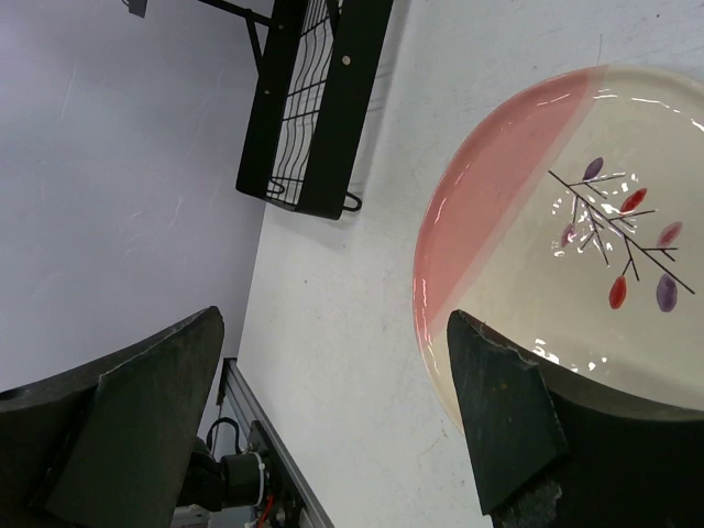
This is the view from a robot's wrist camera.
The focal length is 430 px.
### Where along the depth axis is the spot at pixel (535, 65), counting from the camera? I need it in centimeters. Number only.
27.6

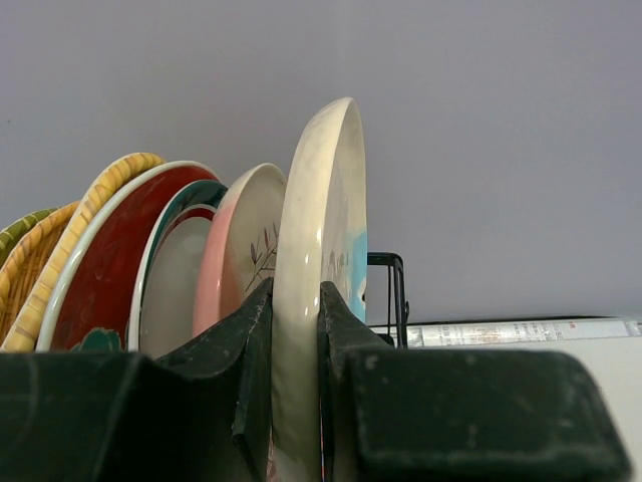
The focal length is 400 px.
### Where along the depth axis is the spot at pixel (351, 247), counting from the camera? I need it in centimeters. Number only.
27.2

